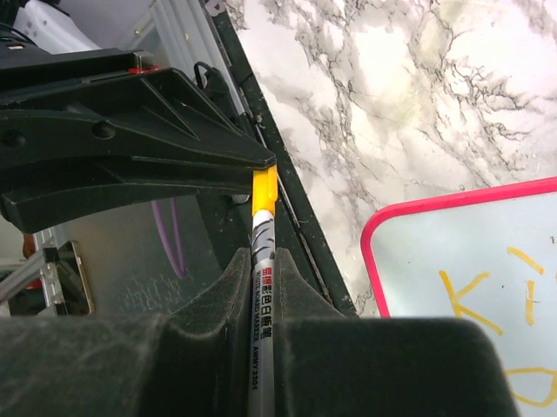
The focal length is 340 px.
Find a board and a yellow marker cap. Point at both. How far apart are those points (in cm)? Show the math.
Board: pixel (471, 255), depth ≈ 18.6 cm
Yellow marker cap: pixel (265, 182), depth ≈ 17.3 cm
Gap in the image plane ≈ 11.9 cm
Depth gap = 18.6 − 17.3 = 1.3 cm
Distance = √(gap in the image plane² + depth gap²) = √(11.9² + 1.3²) = 12.0 cm
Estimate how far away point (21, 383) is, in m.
0.032
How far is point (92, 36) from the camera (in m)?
0.582
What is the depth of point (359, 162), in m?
0.377
